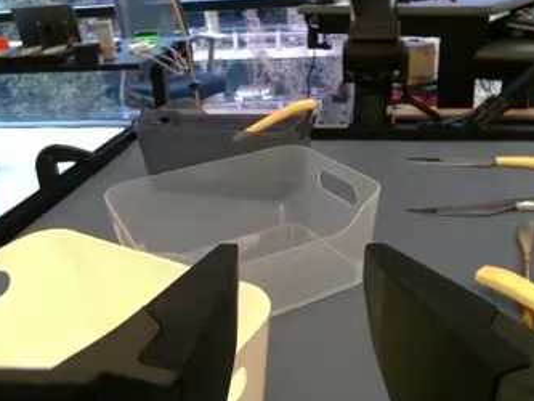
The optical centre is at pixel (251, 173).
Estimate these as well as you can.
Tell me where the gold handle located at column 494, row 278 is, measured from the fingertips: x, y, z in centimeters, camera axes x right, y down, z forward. (17.3, 6.0, 27.9)
